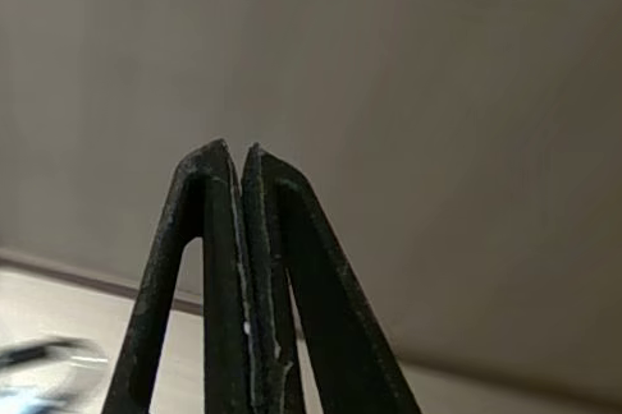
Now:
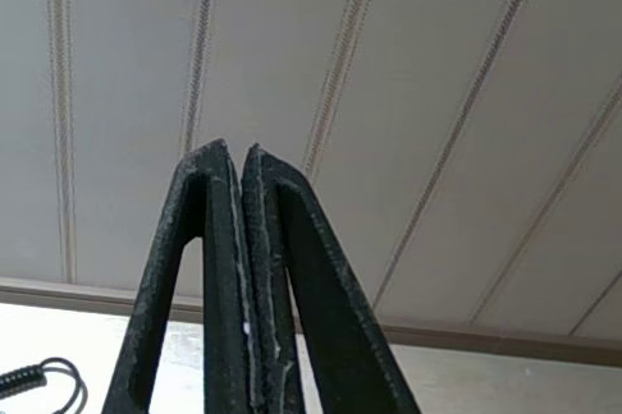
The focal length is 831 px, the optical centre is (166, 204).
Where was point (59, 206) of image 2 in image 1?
[78, 230]
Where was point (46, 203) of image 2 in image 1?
[67, 226]
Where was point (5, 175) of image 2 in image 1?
[35, 202]
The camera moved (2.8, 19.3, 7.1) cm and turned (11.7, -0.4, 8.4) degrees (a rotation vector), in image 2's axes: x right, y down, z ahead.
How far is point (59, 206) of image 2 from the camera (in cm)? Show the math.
Same point in image 1: (78, 230)
Lens distortion: small
With the camera's turn undone = (78, 230) rotated by (-11.7, 0.4, -8.4) degrees = (99, 415)
Disparity in y = 415 - 206 = 209 px
Pixels from centre = 415 - 204 = 211 px
Depth = (focal length * move down - pixels from centre * move ahead) / disparity = (831 * 19.3 - 211 * 7.1) / 209 = (16038.3 - 1498.1) / 209 = 14540.2 / 209 = 69.6 cm
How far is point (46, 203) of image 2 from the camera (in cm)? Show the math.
Same point in image 1: (67, 226)
Lens distortion: small
With the camera's turn undone = (67, 226) rotated by (-11.7, 0.4, -8.4) degrees = (87, 413)
Disparity in y = 413 - 203 = 210 px
Pixels from centre = 413 - 204 = 209 px
Depth = (focal length * move down - pixels from centre * move ahead) / disparity = (831 * 19.3 - 209 * 7.1) / 210 = (16038.3 - 1483.9) / 210 = 14554.4 / 210 = 69.3 cm
